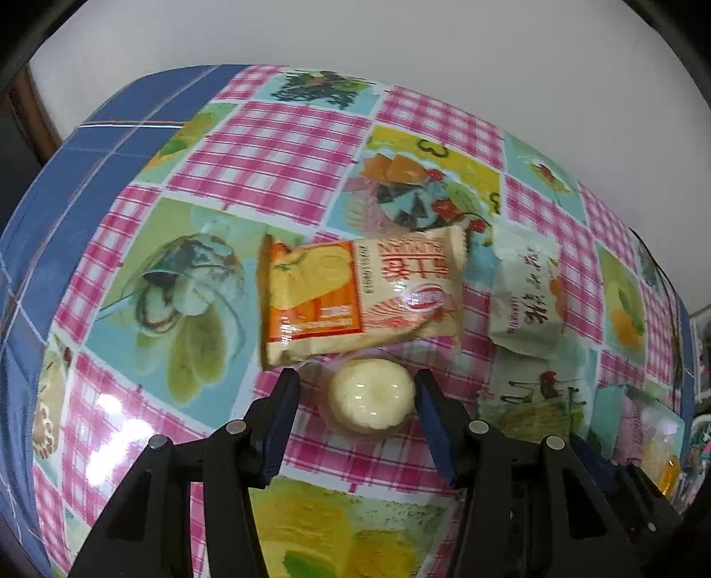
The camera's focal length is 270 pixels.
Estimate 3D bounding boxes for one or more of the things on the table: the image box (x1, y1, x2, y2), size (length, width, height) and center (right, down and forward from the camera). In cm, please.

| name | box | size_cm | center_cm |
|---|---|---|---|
| orange snack packet | [258, 225, 466, 368] | [10.4, 5.6, 3.3] | [0.8, 0.1, 12.6] |
| white snack packet | [489, 217, 564, 359] | [8.4, 6.1, 1.8] | [10.9, -0.2, 14.9] |

